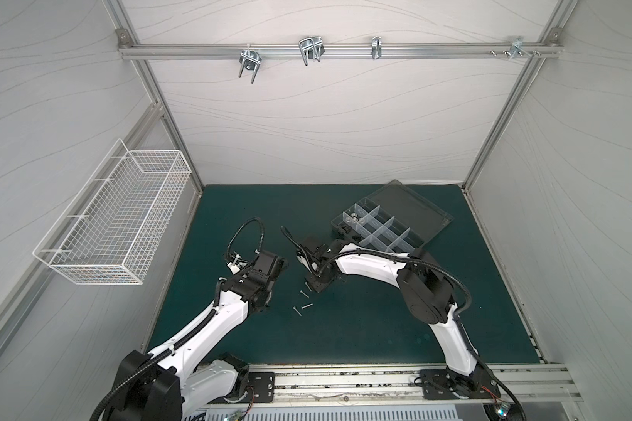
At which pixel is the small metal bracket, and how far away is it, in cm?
(377, 52), 80.3 cm
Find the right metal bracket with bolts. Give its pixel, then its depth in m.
(517, 47), 0.786 m
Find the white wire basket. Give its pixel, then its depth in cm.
(113, 232), 69.7 cm
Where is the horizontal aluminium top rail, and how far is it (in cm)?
(299, 50), 69.1 cm
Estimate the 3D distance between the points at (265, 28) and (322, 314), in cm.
86.0
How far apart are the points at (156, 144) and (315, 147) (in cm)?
56.0
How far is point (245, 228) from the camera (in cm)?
72.5
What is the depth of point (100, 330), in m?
0.70
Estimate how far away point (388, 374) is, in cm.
78.5
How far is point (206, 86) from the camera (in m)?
0.93
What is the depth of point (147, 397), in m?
0.43
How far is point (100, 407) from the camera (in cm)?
37.7
